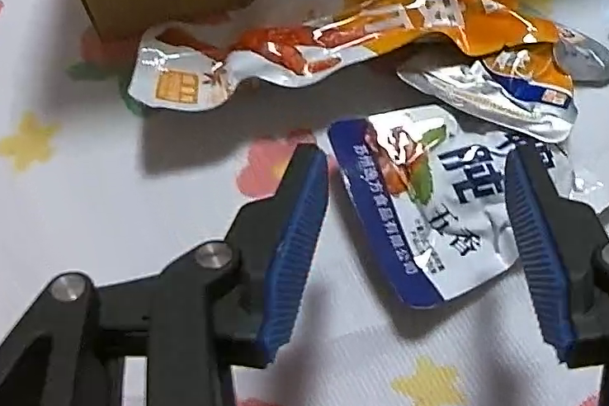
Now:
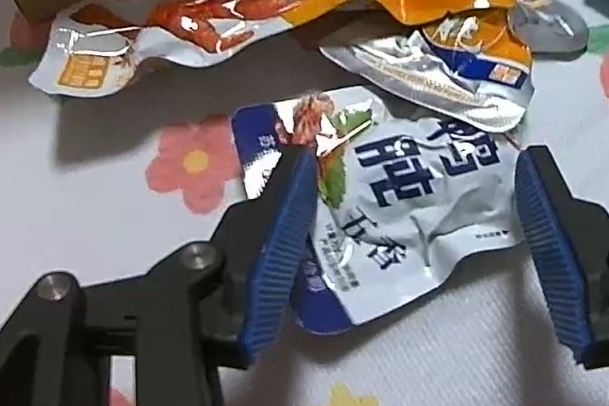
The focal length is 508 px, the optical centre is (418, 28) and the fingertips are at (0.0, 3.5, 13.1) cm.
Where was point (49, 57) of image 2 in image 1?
[140, 73]
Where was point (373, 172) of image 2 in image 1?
[455, 175]
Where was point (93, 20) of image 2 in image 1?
[180, 41]
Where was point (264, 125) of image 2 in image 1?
[356, 136]
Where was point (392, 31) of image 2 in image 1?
[457, 61]
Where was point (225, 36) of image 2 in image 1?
[312, 61]
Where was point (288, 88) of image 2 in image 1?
[372, 106]
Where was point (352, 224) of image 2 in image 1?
[438, 218]
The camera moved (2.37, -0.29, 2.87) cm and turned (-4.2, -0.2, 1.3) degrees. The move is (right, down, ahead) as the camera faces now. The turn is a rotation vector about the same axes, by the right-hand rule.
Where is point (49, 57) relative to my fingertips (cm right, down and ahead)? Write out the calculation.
Same point in image 1: (140, 73)
Lens distortion: too large to triangulate
Depth by eye: about 14.0 cm
Right of the camera: about -12.6 cm
Down from the camera: about 1.0 cm
From the fingertips = (right, down, depth) - fingertips = (-12.6, 1.0, 14.0) - (0.0, 3.5, 13.1) = (-12.6, -2.5, 0.9) cm
Between the fingers? no
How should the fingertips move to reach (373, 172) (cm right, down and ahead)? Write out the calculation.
Same point in image 1: (455, 175)
Lens distortion: small
Corrected for the turn = (455, 175) rotated by (4.2, 0.2, -1.3) degrees = (459, 135)
Disparity in x = 459 - 373 = 86 px
Pixels from centre = 459 - 418 = 41 px
Depth = (focal length * move right - pixels from centre * move ahead) / disparity = (508 * 2.37 - 41 * 2.87) / 86 = (1203.96 - 117.67) / 86 = 1086.29 / 86 = 12.6 cm
Right of the camera = (x - centre x) * depth / focal length = (373 - 418) * 12.6 / 508 = -1.1 cm
Down from the camera = (y - centre y) * depth / focal length = (172 - 28) * 12.6 / 508 = 3.6 cm
From the fingertips = (right, down, depth) - fingertips = (-1.1, 3.6, 12.6) - (0.0, 3.5, 13.1) = (-1.1, 0.1, -0.5) cm
Between the fingers? yes
